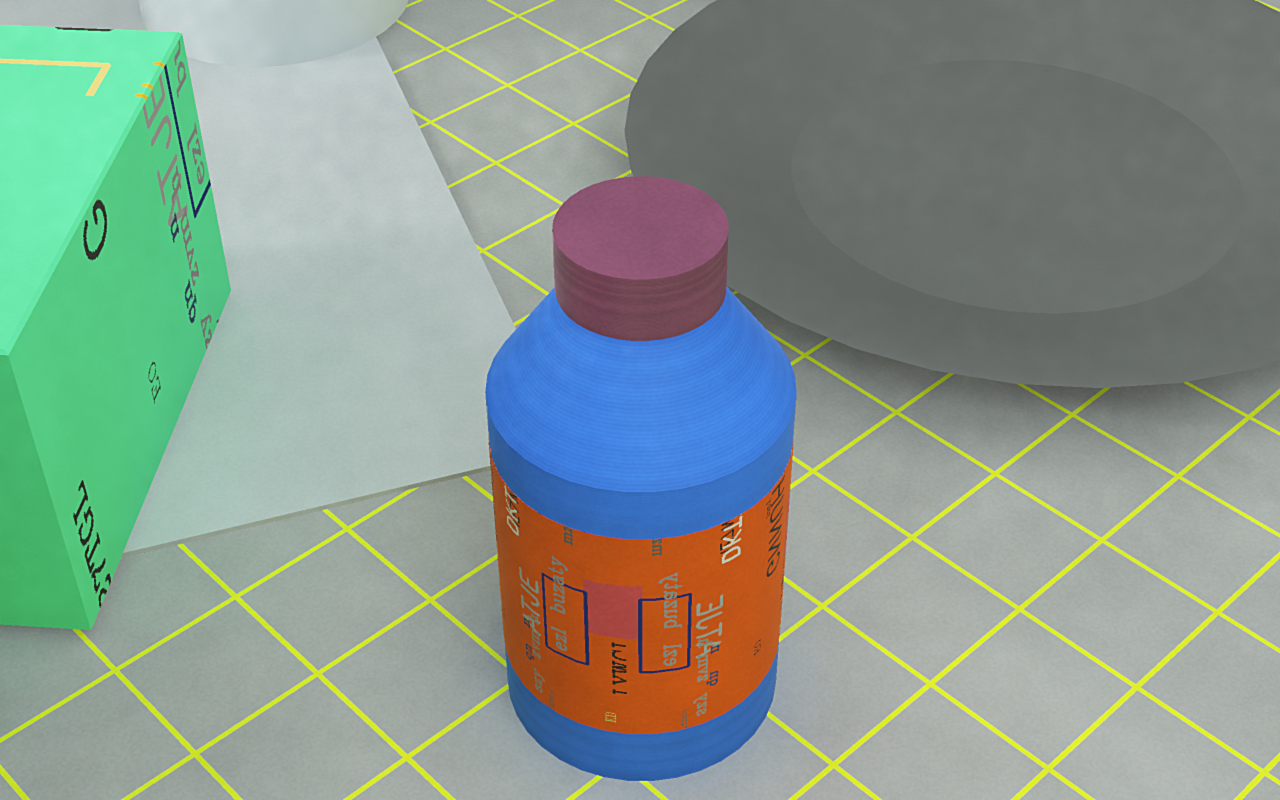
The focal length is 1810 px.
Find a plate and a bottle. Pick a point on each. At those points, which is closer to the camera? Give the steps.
Plate: pixel (989, 177), depth ≈ 51.6 cm
Bottle: pixel (641, 490), depth ≈ 31.0 cm
Comparison: 31.0 < 51.6
Closer: bottle
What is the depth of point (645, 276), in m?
0.297
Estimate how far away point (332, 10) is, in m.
0.564
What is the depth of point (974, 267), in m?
0.484
